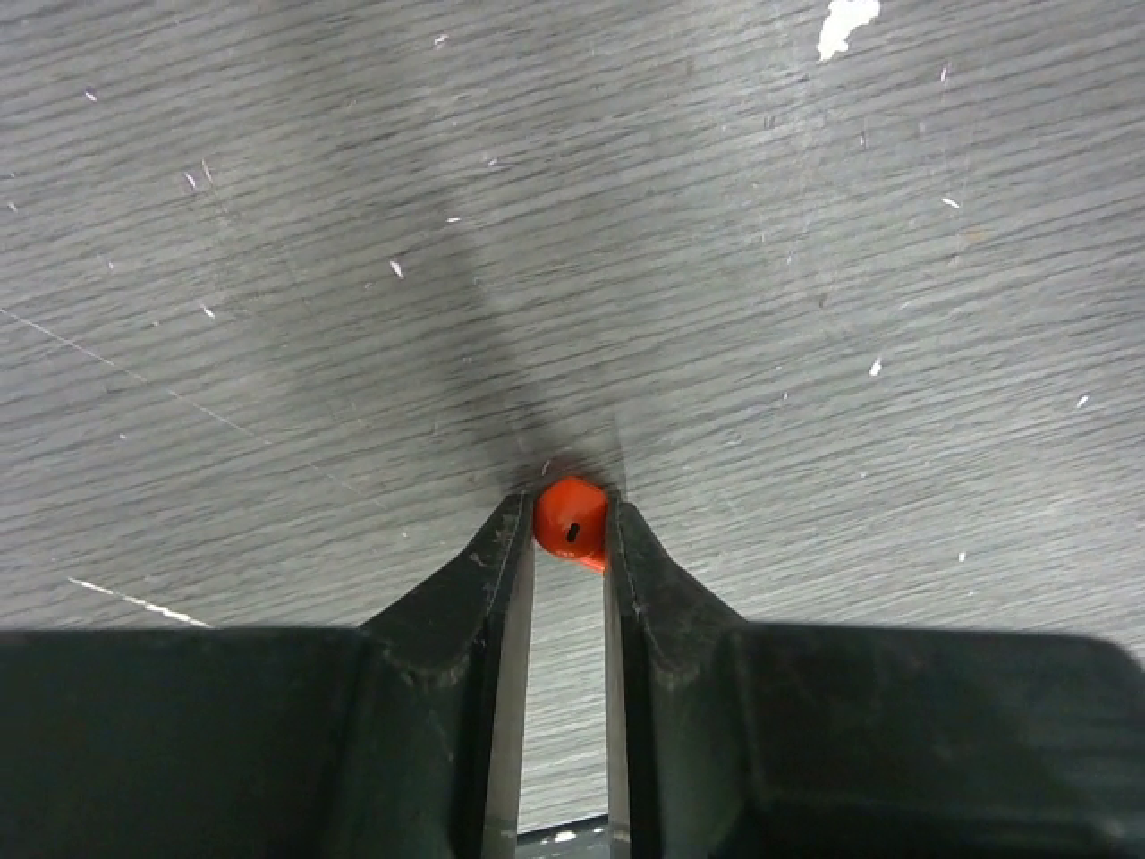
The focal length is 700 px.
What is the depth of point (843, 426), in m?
0.147
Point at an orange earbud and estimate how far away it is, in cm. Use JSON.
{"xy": [569, 514], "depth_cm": 13.9}
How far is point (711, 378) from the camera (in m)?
0.138
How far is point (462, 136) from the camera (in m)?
0.113
